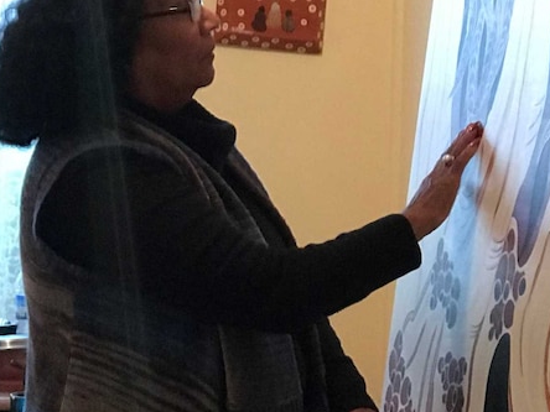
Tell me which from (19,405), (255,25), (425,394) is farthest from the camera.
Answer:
(255,25)

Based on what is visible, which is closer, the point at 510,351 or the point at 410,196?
the point at 510,351

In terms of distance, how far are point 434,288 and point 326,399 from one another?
0.20 metres

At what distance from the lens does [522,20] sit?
141 cm

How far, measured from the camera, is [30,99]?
1399 millimetres

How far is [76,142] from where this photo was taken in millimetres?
1360

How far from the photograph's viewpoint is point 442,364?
1533 mm

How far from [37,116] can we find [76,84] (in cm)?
6

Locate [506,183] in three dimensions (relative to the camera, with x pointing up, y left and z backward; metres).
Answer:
(0.03, -0.26, -1.40)

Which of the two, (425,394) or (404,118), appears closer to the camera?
(425,394)

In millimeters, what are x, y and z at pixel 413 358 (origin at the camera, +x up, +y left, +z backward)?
(-202, -183, -1630)

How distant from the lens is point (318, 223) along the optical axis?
281 cm

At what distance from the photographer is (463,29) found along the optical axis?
5.23ft

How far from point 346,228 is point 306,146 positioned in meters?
0.21

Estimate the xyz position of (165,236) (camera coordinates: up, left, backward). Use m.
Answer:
(-0.03, 0.12, -1.31)

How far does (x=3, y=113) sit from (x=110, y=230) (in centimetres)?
22

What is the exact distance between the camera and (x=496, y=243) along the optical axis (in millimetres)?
1405

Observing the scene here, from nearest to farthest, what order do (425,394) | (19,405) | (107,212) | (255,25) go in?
(107,212)
(425,394)
(19,405)
(255,25)

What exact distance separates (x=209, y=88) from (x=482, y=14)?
1.25 metres

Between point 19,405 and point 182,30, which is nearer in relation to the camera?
point 182,30

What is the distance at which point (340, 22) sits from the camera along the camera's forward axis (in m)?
2.77

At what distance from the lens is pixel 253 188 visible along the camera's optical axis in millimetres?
1550

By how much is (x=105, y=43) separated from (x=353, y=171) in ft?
4.77
